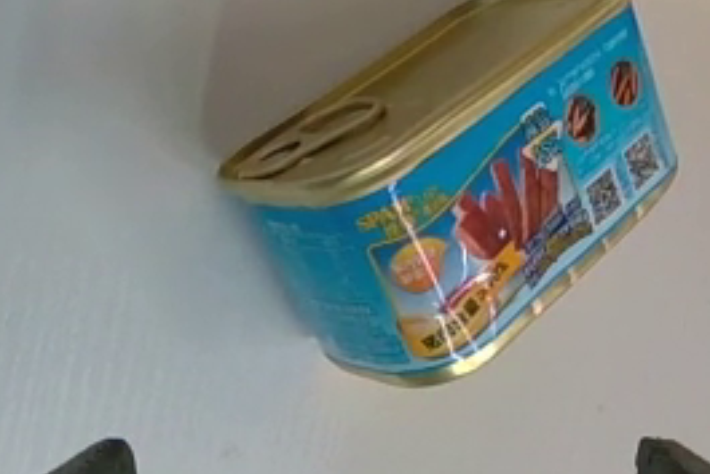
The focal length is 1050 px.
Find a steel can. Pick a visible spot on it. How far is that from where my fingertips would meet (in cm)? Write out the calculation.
Where the fingertips would meet: pixel (383, 472), depth: about 14.9 cm
Steel can: pixel (435, 199), depth: about 19.8 cm
Ahead = object depth - fingertip depth = 19.8 - 14.9 = 4.9 cm
Right of the fingertips: about 0.9 cm
Down from the fingertips: about -4.5 cm
Total distance = sqrt(ahead^2 + right^2 + down^2) = sqrt(4.9^2 + 0.9^2 + (-4.5)^2) = 6.7 cm
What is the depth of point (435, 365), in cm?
21.0
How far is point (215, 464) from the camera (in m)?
0.233
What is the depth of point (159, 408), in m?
0.223
